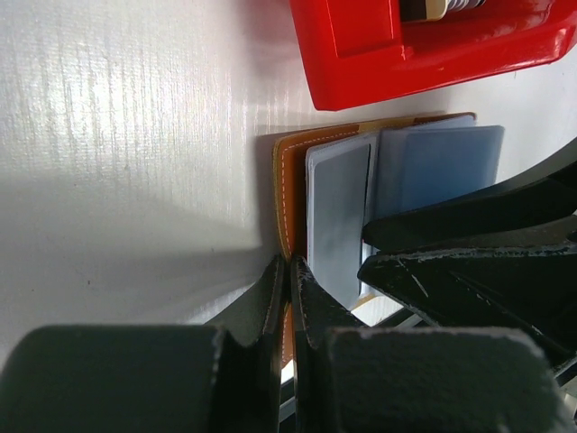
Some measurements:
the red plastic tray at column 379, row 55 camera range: 3.6 inches
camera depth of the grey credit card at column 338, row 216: 6.1 inches
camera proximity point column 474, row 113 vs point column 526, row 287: point column 526, row 287
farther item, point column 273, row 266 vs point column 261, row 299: point column 273, row 266
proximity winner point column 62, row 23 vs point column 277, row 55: point column 62, row 23
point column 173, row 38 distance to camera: 3.6 inches
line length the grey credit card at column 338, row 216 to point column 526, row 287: 2.9 inches
